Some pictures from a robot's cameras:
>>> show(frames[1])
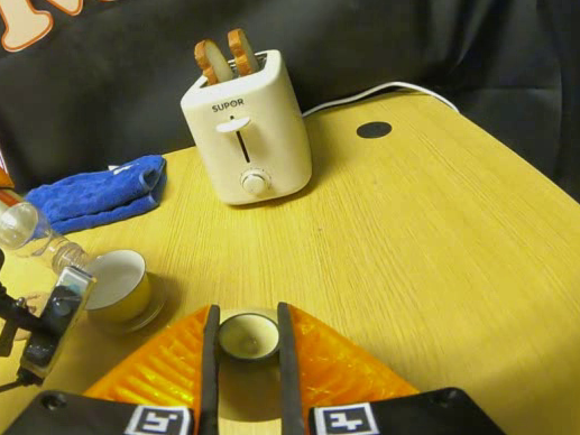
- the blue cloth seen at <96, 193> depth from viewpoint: 21.9 inches
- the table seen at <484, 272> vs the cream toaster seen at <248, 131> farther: the cream toaster
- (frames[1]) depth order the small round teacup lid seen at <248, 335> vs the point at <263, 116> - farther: the point at <263, 116>
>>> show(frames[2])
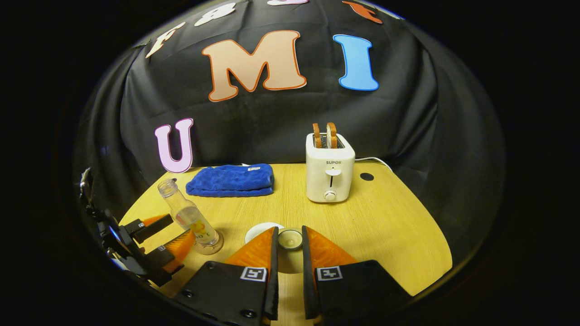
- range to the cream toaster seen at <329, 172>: 13.3 inches
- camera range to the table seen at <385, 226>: 11.3 inches
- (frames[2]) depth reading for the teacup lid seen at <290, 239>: 5.0 inches
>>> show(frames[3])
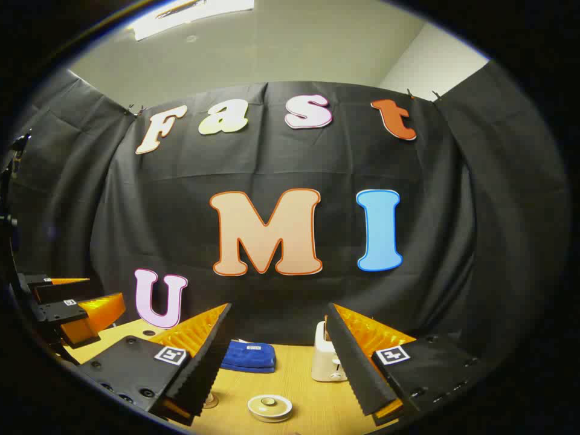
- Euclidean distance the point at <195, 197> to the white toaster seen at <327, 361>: 29.7 inches
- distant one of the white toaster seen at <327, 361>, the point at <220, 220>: the point at <220, 220>
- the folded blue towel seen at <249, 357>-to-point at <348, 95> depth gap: 13.1 inches
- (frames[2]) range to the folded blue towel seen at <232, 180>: 20.2 inches
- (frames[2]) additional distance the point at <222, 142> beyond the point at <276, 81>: 6.6 inches
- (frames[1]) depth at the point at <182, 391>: 3.6 inches
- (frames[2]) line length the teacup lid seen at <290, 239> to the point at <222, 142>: 25.0 inches
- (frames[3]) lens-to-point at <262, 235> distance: 25.9 inches
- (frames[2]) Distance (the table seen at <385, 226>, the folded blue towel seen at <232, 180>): 20.9 inches
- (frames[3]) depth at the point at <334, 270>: 24.9 inches
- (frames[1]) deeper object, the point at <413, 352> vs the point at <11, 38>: the point at <11, 38>
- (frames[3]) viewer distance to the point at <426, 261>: 22.1 inches
